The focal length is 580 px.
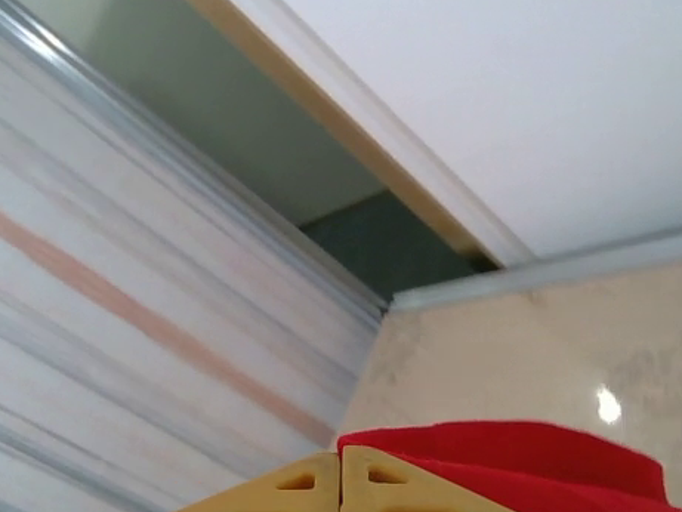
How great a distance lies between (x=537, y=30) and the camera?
60.7 centimetres

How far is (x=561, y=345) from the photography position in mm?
694

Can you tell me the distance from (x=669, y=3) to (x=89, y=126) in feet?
2.449

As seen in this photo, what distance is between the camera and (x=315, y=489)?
7.7cm

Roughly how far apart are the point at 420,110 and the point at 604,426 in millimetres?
438

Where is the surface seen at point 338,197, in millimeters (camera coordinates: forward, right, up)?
(3564, -17, 355)

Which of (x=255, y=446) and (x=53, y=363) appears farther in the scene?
(x=255, y=446)

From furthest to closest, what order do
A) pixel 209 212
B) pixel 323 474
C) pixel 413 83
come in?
1. pixel 209 212
2. pixel 413 83
3. pixel 323 474

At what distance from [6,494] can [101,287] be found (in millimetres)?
287

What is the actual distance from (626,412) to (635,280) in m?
0.168

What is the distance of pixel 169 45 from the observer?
3.049 m

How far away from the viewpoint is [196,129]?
11.631 feet

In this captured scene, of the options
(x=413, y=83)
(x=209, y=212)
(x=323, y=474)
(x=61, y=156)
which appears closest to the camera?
(x=323, y=474)

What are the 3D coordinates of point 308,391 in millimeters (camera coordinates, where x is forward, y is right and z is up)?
(991, -55, -231)

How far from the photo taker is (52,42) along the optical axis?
832 mm

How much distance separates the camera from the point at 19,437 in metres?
0.735

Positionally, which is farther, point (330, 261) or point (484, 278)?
point (330, 261)

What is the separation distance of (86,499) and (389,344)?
1.646ft

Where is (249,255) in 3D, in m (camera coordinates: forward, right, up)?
(0.973, -0.153, 0.001)

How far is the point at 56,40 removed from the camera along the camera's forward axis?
32.79 inches

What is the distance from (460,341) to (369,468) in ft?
2.564

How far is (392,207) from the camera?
3193 mm
